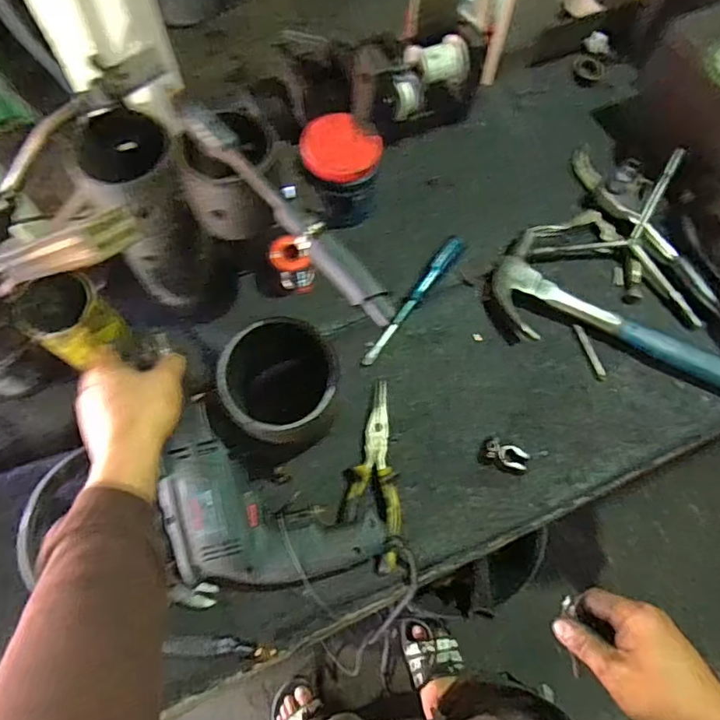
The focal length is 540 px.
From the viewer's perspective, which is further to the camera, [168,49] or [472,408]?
[168,49]

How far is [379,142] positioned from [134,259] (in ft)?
0.979

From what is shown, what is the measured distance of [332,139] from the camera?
0.595 meters

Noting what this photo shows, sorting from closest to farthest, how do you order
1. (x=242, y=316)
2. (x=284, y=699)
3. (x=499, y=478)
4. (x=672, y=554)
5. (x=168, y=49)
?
(x=499, y=478) → (x=242, y=316) → (x=168, y=49) → (x=284, y=699) → (x=672, y=554)

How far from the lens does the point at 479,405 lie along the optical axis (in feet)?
2.020

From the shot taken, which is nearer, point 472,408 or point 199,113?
point 199,113

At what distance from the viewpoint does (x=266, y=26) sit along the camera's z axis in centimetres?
172.0

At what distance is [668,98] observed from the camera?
25.81 inches

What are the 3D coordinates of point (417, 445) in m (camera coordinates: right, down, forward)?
(0.065, 0.096, 0.602)

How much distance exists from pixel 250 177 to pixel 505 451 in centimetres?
38.2

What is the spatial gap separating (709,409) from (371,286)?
0.439 m

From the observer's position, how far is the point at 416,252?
2.273 feet

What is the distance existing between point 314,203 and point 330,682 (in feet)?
3.327

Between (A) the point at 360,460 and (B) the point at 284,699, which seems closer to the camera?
(A) the point at 360,460

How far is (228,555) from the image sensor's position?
504 mm

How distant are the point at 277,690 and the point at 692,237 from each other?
1.140 metres

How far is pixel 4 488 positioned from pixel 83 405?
7.67 inches

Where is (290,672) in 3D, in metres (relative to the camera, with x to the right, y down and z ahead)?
(-0.150, 0.678, 1.178)

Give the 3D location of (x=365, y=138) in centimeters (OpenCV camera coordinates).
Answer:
(0.6, -25.3, 60.5)

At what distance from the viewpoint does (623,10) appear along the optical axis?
727 millimetres

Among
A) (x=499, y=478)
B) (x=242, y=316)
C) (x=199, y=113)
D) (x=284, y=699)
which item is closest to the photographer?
(x=199, y=113)

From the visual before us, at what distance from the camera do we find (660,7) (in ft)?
2.292

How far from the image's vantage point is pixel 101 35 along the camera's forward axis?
60.7 centimetres
